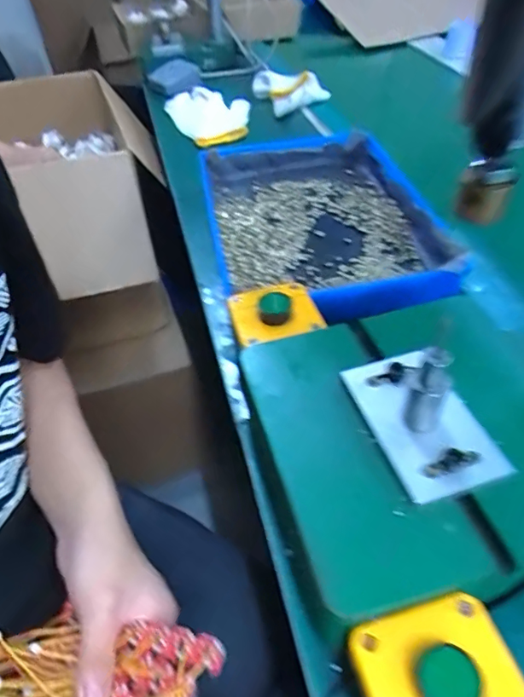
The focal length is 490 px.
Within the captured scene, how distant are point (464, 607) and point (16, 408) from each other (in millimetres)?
304

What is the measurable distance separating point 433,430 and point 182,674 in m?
0.211

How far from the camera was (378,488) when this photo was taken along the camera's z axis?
0.917 feet

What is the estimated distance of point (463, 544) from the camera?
0.260m

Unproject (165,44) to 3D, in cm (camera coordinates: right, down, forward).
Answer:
(-18.5, -58.7, 94.5)

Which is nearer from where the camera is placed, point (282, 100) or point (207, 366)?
point (282, 100)

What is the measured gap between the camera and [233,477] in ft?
3.449

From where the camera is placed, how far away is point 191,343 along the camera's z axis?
1024 millimetres

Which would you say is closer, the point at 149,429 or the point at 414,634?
the point at 414,634

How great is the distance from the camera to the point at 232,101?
817mm

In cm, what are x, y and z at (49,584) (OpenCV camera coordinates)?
(-17.7, 19.7, 40.8)

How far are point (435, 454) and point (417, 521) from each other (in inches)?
1.56

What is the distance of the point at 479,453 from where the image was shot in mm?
282

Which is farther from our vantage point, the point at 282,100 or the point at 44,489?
the point at 282,100

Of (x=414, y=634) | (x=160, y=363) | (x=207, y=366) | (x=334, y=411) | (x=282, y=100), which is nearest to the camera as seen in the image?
(x=414, y=634)

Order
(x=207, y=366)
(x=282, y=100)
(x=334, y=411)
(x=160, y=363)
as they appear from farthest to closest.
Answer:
(x=207, y=366) > (x=160, y=363) > (x=282, y=100) > (x=334, y=411)

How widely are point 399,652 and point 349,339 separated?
199 millimetres

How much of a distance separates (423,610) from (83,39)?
2.604 metres

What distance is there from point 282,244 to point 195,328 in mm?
500

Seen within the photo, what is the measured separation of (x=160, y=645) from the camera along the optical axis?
31.8 centimetres

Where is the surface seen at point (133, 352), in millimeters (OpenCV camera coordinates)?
(-240, 7, 916)

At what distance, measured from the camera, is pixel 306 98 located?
819 millimetres

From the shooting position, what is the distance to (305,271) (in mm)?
507
